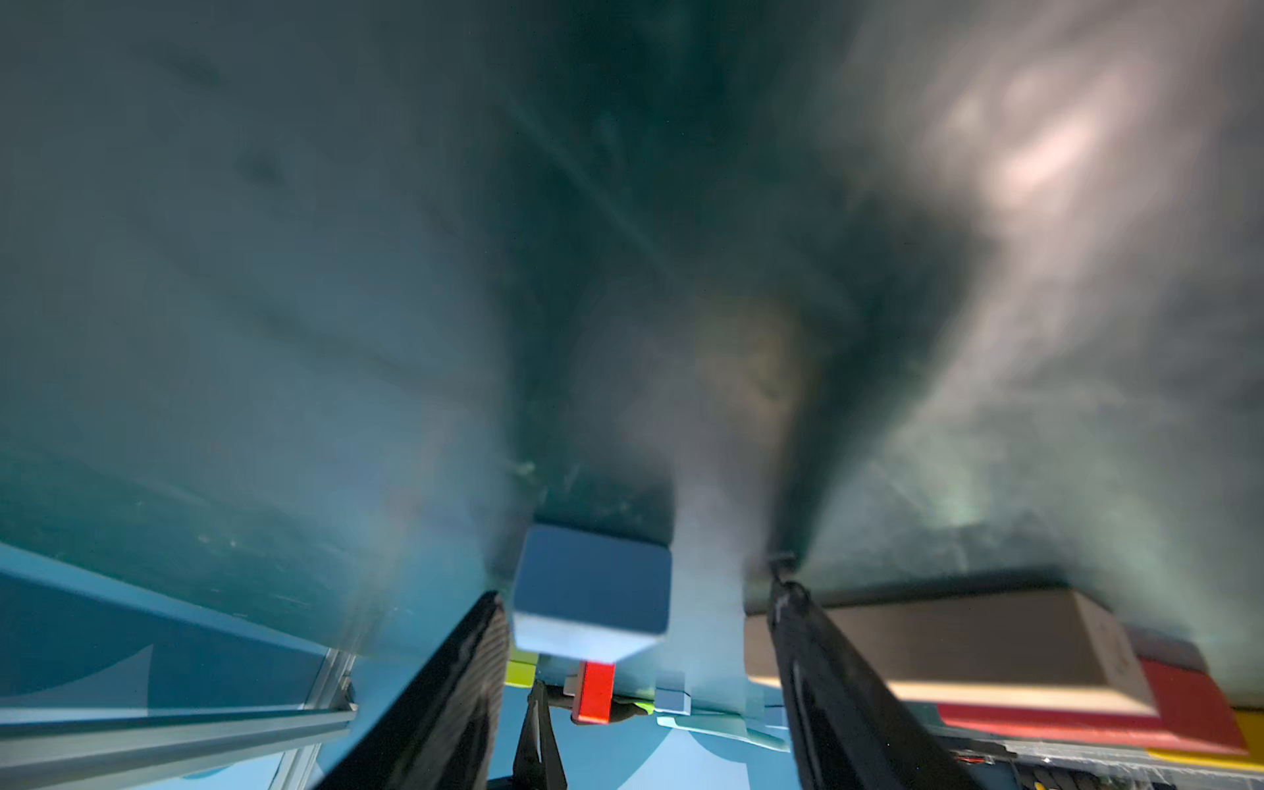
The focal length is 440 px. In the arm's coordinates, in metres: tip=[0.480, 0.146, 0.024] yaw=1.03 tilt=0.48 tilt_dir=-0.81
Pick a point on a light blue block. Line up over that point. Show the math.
Light blue block: at (590, 587)
Going straight down, the gripper lands at: (657, 570)
Gap right in the image ≈ -0.012 m
Gap up in the image ≈ 0.021 m (as if seen from straight overhead; perspective puts the point's pixel below the landing spot)
Image right, in the arm's axes = (cos(yaw), sin(yaw)) = (cos(1.03), sin(1.03)) = (0.515, 0.857)
Image up, in the arm's axes = (-sin(yaw), cos(yaw)) = (-0.857, 0.515)
Move = gap right × image right + gap up × image up = -0.012 × (0.515, 0.857) + 0.021 × (-0.857, 0.515) = (-0.024, 0.001) m
Goal = tip + move = (0.480, 0.146) + (-0.024, 0.001) = (0.456, 0.147) m
Distance to move = √((-0.024)² + 0.001²) = 0.024 m
Lined up before the move (within 0.02 m)? 0.024 ≥ 0.02, so no
